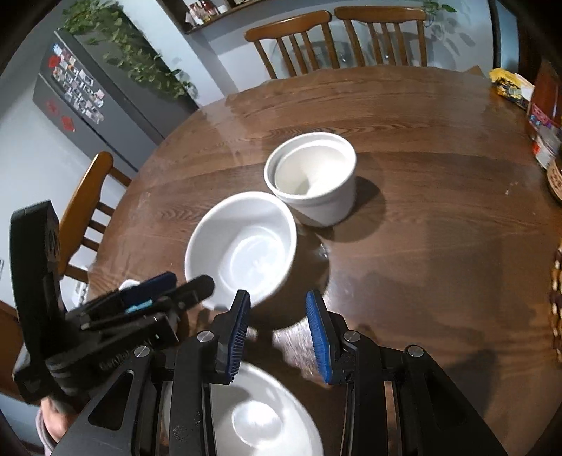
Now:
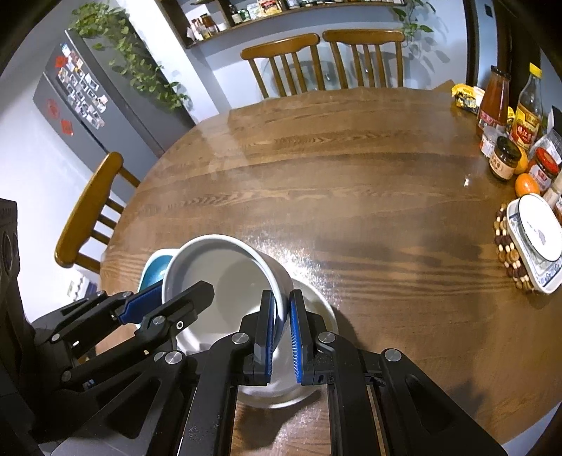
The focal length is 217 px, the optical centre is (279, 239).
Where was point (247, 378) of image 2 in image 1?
on the gripper
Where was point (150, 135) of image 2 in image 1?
[152, 126]
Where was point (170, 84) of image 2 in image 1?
[172, 72]
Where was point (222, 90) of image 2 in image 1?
[230, 76]
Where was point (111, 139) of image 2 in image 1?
[112, 133]
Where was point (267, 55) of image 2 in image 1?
[274, 35]
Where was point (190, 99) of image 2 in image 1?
[194, 86]
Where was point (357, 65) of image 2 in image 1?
[375, 45]
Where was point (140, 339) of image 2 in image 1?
on the gripper
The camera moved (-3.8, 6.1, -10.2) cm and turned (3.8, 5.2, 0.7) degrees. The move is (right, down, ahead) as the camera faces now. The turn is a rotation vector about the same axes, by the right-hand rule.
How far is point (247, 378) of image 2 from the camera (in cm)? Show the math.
Match in image 1: it moves with the camera, so can't triangulate
Depth by eye ≈ 6.5 cm
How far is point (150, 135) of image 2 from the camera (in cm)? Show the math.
Match in image 1: (152, 126)
Lens distortion: too large to triangulate
Depth by eye ≈ 104.9 cm
